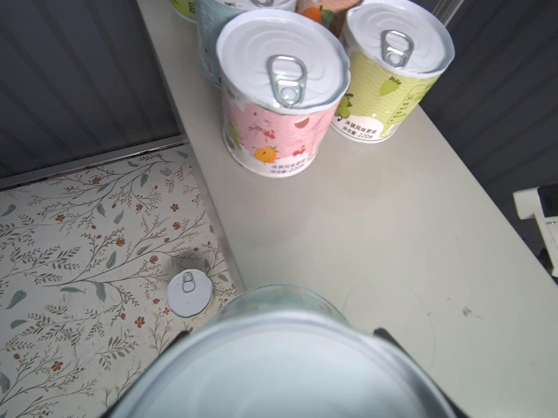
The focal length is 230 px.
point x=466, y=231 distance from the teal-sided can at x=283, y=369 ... 0.19 m
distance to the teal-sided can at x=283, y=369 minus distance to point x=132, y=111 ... -0.44 m
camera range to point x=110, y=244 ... 0.47 m
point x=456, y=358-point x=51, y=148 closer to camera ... Point x=456, y=358
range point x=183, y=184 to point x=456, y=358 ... 0.53 m
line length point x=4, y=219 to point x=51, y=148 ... 0.15 m
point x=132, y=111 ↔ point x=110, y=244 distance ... 0.26 m
